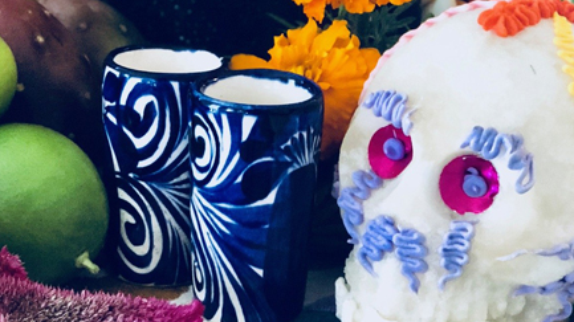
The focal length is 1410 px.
The real-world distance between the prickly pear fruit near column 41, row 65 and the talavera mug with swirl pattern near column 252, row 195 is approximately 99mm.
Comparing the prickly pear fruit near column 41, row 65 with the sugar skull near column 491, row 180, the object at greater depth is the prickly pear fruit.
Relative to the camera, the blue icing swirl near column 500, row 146 sits at a depth of 399mm.
The camera sees the talavera mug with swirl pattern near column 252, row 195 at a depth of 416mm.
The blue icing swirl near column 500, row 146 and the green lime near column 29, row 198 sit about 144mm from each other.
The estimated distance from the sugar skull near column 491, row 180 to the surface at column 443, row 114 is 23mm.
